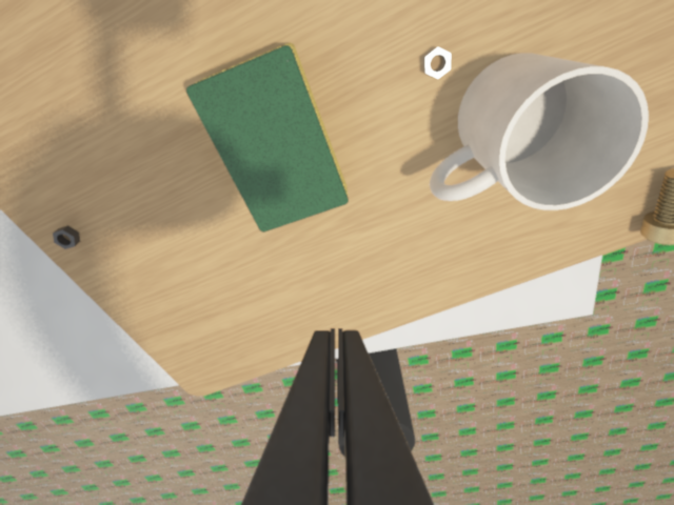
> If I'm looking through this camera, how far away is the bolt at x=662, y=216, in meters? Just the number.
0.304
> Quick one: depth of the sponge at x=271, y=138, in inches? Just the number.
10.1
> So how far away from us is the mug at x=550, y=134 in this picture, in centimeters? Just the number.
28.4
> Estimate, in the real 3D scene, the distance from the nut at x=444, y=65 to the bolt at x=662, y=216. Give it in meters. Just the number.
0.211
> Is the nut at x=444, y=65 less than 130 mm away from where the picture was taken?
Nope
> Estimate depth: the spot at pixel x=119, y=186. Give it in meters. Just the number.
0.302
